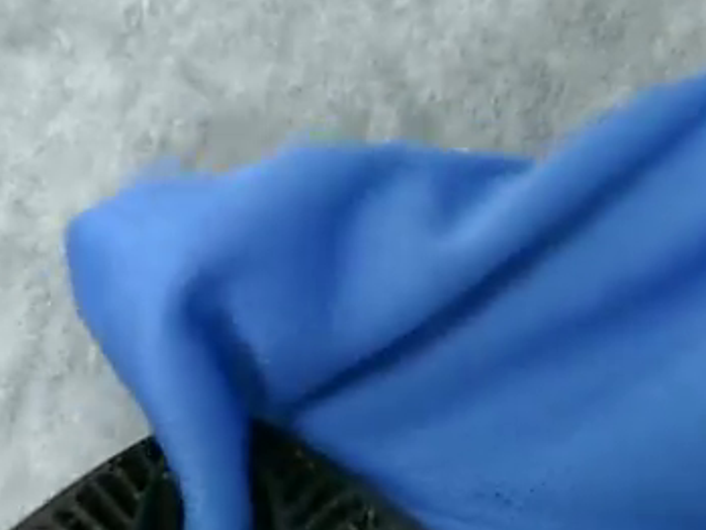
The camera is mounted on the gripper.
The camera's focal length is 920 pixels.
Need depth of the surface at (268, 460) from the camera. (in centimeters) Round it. 12
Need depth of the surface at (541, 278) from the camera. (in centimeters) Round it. 13
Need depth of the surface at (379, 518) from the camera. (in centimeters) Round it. 11
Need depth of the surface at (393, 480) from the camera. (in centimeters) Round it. 13
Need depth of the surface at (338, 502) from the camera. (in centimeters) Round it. 11
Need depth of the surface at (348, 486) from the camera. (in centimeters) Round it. 11
